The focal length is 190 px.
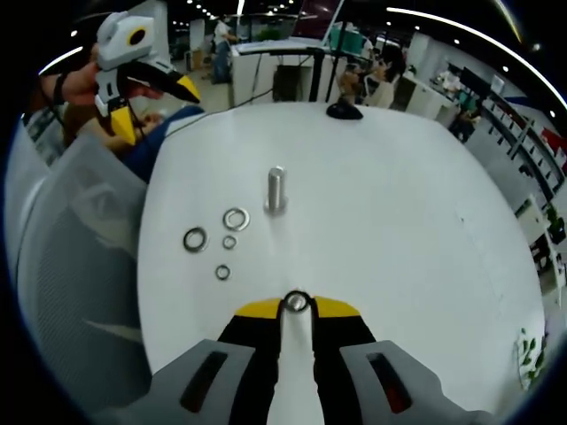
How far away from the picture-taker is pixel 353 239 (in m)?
0.239

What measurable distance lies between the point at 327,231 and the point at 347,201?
6.6cm

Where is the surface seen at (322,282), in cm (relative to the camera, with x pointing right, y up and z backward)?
(3.8, -7.6, -20.3)

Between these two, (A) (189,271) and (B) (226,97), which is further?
(B) (226,97)

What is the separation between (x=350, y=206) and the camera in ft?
0.886

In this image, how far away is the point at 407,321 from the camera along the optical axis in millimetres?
175

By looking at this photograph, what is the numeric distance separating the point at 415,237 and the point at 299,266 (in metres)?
0.193

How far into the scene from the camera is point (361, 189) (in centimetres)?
29.4

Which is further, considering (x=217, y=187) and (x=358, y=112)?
(x=358, y=112)

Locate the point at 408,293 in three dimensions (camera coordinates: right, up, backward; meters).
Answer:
(0.157, -0.101, -0.197)

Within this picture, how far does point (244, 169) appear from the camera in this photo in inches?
11.72

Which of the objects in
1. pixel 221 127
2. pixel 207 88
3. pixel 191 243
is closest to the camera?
pixel 191 243

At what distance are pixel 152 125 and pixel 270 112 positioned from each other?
591 mm

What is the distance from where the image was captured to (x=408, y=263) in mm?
223

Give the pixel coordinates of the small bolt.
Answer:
(297, 304)

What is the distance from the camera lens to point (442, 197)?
1.030 ft

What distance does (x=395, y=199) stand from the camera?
28.9 cm

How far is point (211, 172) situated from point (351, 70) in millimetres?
2185
